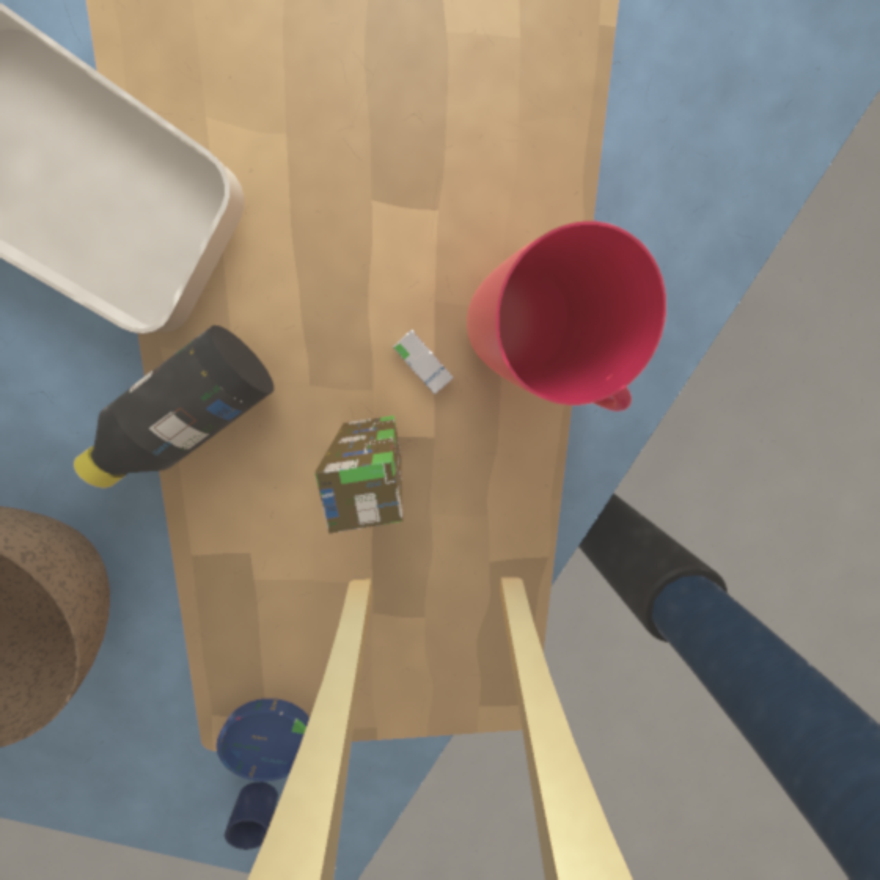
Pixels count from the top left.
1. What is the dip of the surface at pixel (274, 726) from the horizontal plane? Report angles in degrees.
0 degrees.
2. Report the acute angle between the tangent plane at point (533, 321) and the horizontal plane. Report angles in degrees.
0 degrees.
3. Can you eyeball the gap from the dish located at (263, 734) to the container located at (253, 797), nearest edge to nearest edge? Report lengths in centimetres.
2.4 cm.
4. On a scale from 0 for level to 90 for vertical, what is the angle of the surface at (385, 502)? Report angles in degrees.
0 degrees.
